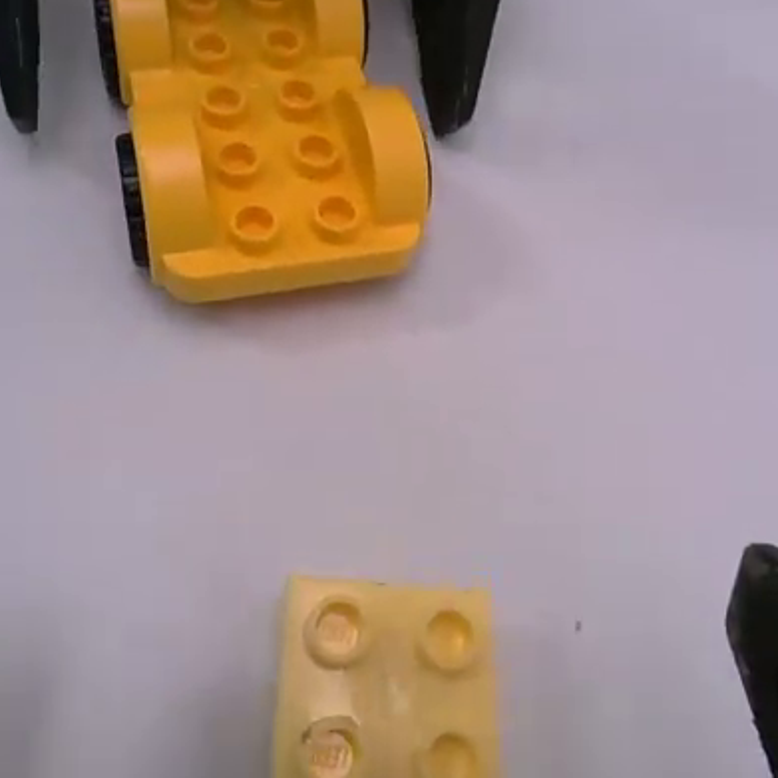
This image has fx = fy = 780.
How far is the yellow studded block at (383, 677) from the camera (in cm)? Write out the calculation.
Real size: about 3.1 cm
Edges: (281, 677), (494, 677)
Size in pixels = 494 - 281 = 213 px
Distance = focal length * real size / size in pixels = 780 * 3.1 / 213 = 11.4 cm
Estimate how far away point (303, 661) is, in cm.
11.1
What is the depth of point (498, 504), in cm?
14.9
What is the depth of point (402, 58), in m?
0.21
